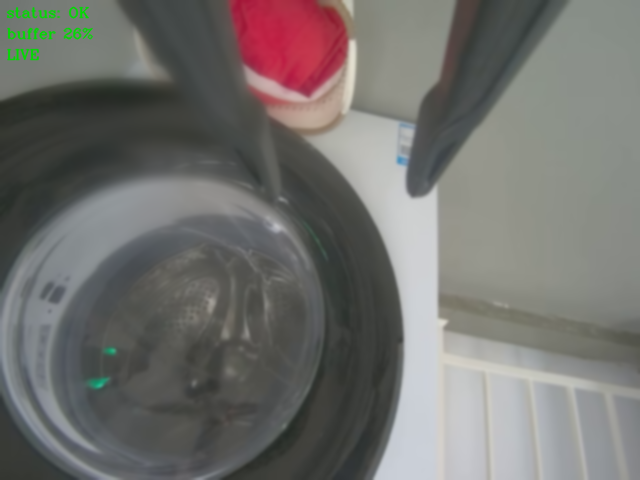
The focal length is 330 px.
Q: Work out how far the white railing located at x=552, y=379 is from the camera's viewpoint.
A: The distance from the camera to the white railing located at x=552, y=379 is 90.5 cm.
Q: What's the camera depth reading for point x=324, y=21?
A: The distance from the camera to point x=324, y=21 comes out to 40.1 cm.
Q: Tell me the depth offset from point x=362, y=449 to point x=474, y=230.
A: Along the optical axis, point x=474, y=230 lies beyond point x=362, y=449 by 44.5 cm.
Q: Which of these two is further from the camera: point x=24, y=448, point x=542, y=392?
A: Out of point x=24, y=448 and point x=542, y=392, the one further from the camera is point x=542, y=392.
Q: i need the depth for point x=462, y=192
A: Seen from the camera, point x=462, y=192 lies at a depth of 65.7 cm.
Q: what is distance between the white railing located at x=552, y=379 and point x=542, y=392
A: The 3D distance between the white railing located at x=552, y=379 and point x=542, y=392 comes to 5.2 cm.
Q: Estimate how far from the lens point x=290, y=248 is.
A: Looking through the camera, point x=290, y=248 is about 42.3 cm away.
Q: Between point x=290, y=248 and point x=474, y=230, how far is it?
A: As the crow flies, point x=474, y=230 to point x=290, y=248 is 50.8 cm.
